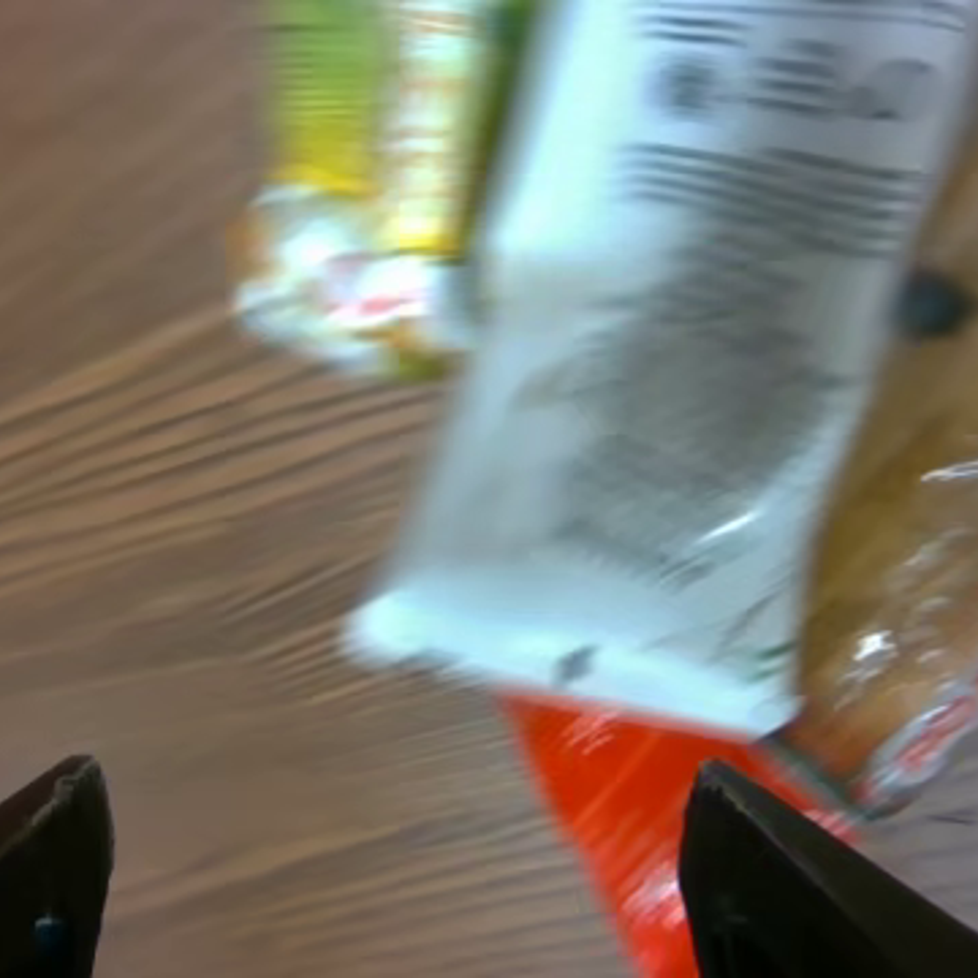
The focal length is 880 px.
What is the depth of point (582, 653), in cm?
14.9
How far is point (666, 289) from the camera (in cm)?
11.9
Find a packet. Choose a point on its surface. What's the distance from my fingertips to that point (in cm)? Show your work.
Where the fingertips would meet: at (389, 809), depth ≈ 9.5 cm
Packet: at (734, 131), depth ≈ 10.8 cm
Forward = object depth - fingertip depth = 10.8 - 9.5 = 1.3 cm
Right of the fingertips ≈ 4.2 cm
Down from the fingertips ≈ -7.8 cm
Total distance = √(forward² + right² + down²) = √(1.3² + 4.2² + (-7.8)²) = 9.0 cm
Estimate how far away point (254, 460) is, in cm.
22.6
